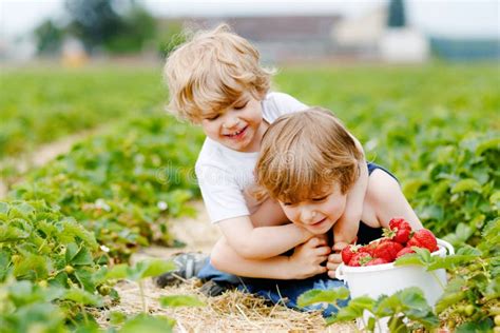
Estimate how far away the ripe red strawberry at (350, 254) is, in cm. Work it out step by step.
Edges: (356, 245), (344, 264)
Actual span ≈ 7.9 cm
Span in pixels = √((356 - 344)² + (264 - 245)²) = 22 px
Focal length ≈ 780 px
Distance = focal length × actual span / span in pixels = 780 × 7.9 / 22 = 280.1 cm
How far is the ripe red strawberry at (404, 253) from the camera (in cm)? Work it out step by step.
Edges: (395, 258), (415, 251)
Actual span ≈ 7.3 cm
Span in pixels = √((415 - 395)² + (258 - 251)²) = 21 px
Distance = focal length × actual span / span in pixels = 780 × 7.3 / 21 = 271.1 cm
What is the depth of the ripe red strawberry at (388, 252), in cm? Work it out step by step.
Edges: (376, 246), (396, 257)
Actual span ≈ 8.3 cm
Span in pixels = √((396 - 376)² + (257 - 246)²) = 23 px
Distance = focal length × actual span / span in pixels = 780 × 8.3 / 23 = 281.5 cm
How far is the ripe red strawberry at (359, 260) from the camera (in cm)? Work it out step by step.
Edges: (349, 261), (372, 258)
Actual span ≈ 8.4 cm
Span in pixels = √((372 - 349)² + (261 - 258)²) = 23 px
Distance = focal length × actual span / span in pixels = 780 × 8.4 / 23 = 284.9 cm
